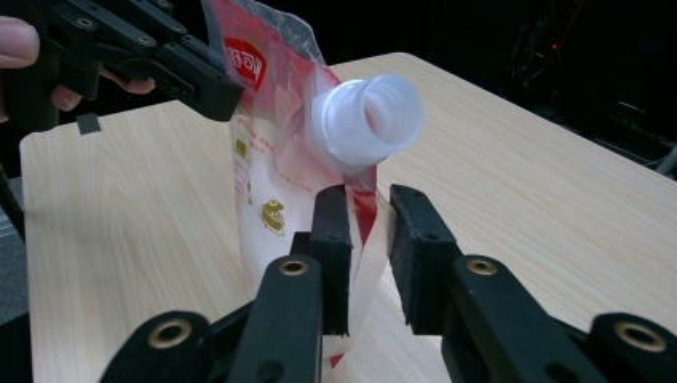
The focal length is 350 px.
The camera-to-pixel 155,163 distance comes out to 36.5 centimetres.
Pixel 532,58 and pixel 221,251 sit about 185.5 centimetres from each other.
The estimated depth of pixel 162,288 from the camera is 25.7 centimetres.
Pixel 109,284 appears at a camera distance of 25.8 centimetres.
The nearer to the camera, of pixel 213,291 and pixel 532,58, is pixel 213,291.
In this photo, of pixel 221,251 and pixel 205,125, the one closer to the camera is pixel 221,251.
